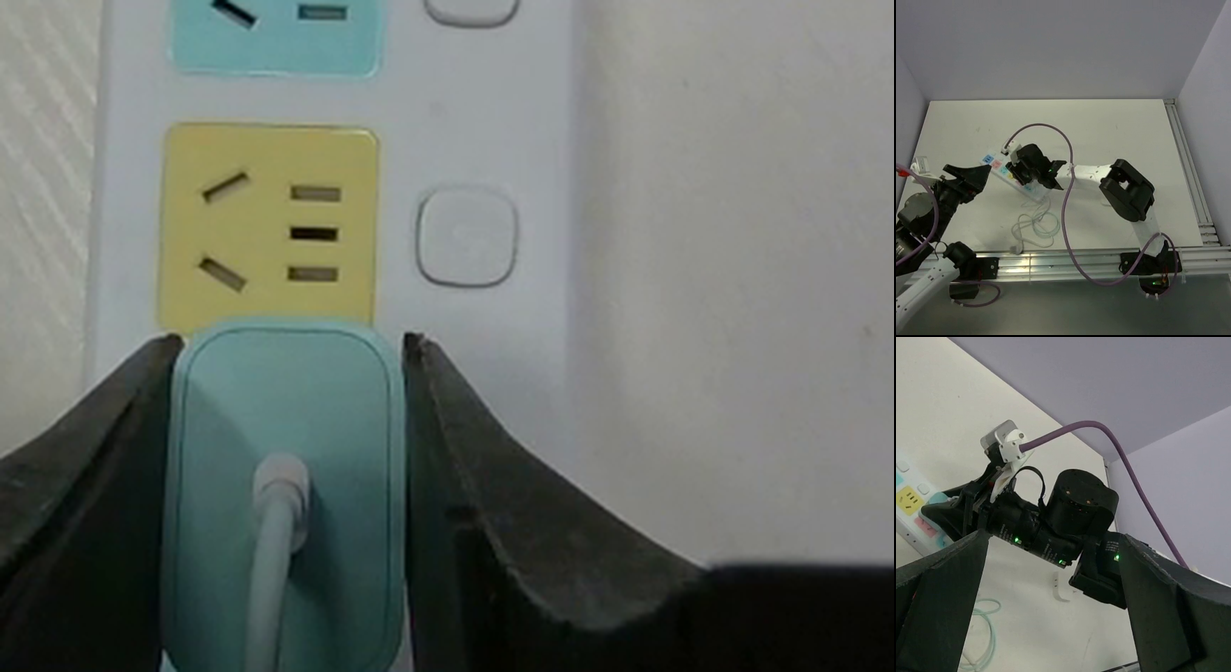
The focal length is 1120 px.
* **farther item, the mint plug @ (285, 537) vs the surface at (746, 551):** the surface at (746, 551)
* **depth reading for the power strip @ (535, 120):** 6.1 in
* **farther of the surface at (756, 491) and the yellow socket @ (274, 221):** the surface at (756, 491)
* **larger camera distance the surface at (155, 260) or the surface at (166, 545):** the surface at (155, 260)
